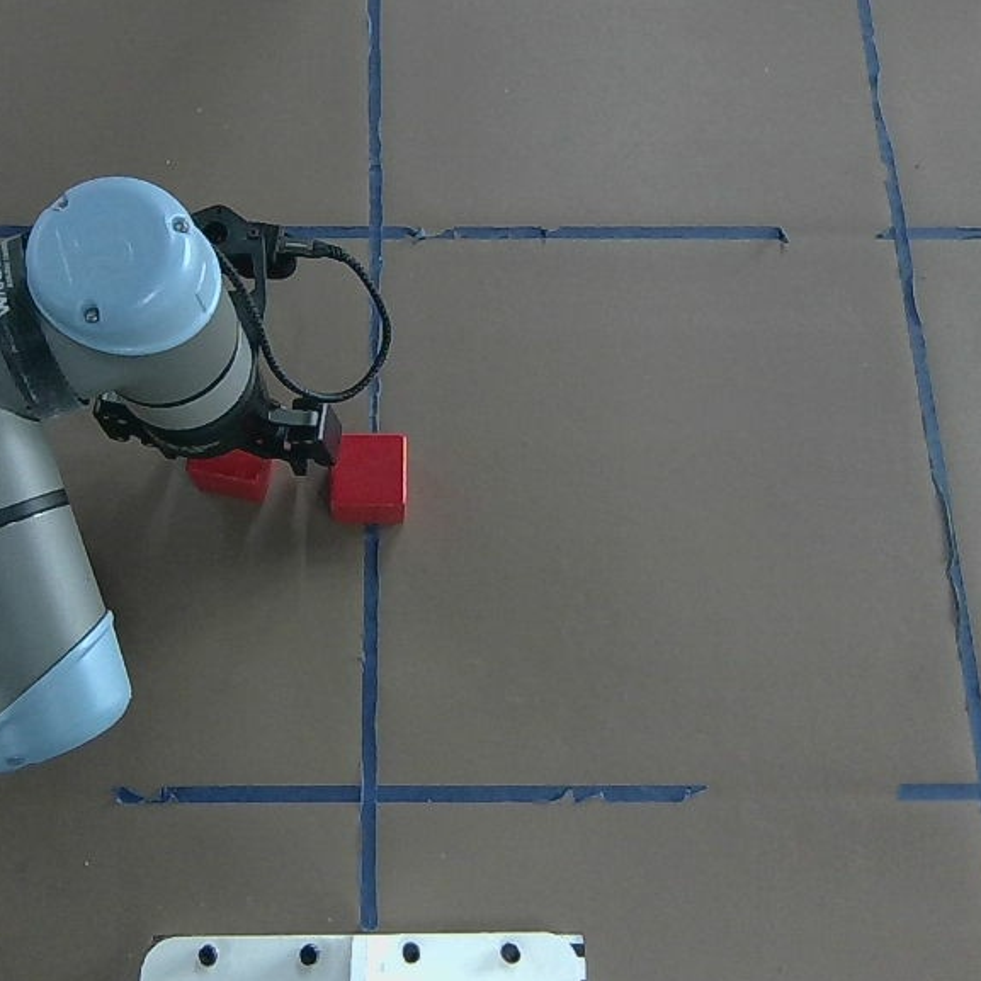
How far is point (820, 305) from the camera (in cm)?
88.3
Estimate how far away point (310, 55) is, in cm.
95.2
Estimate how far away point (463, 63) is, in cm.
95.1
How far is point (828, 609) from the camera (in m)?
0.799
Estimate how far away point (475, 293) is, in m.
0.886
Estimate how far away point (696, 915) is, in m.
0.733
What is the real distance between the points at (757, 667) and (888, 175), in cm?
39.8
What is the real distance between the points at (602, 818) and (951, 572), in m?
0.294
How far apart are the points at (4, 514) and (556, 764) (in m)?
0.410
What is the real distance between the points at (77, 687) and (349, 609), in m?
0.293
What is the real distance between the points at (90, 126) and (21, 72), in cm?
7.7
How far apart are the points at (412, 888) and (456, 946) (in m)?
0.043
